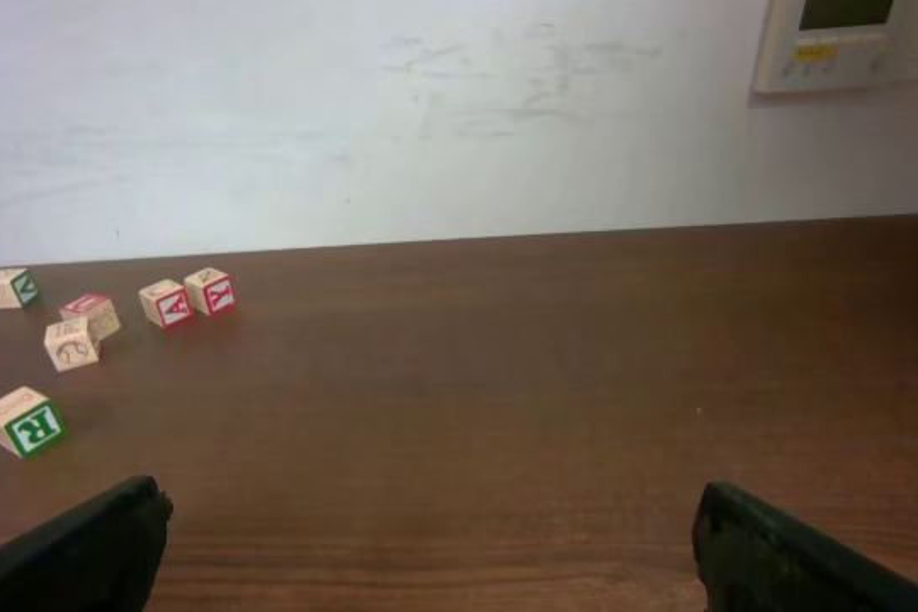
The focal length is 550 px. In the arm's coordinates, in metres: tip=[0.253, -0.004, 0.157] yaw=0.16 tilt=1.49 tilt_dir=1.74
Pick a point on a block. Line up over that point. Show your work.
Block: at (21, 417)
Spot straight below the gripper: below the picture
Gap right in the picture ≈ -0.270 m
Gap up in the picture ≈ 0.201 m
Picture right, in the arm's axes = (cos(yaw), sin(yaw)) = (cos(0.16), sin(0.16)) = (0.987, 0.159)
Picture up, in the arm's axes = (-sin(yaw), cos(yaw)) = (-0.159, 0.987)
Move = gap right × picture right + gap up × picture up = -0.270 × (0.987, 0.159) + 0.201 × (-0.159, 0.987) = (-0.298, 0.155) m
Target = tip + move = (0.253, -0.004) + (-0.298, 0.155) = (-0.045, 0.151) m
Length of the move = √((-0.298)² + 0.155²) = 0.336 m
Lined up already (within 0.02 m)? 0.336 ≥ 0.02, so no
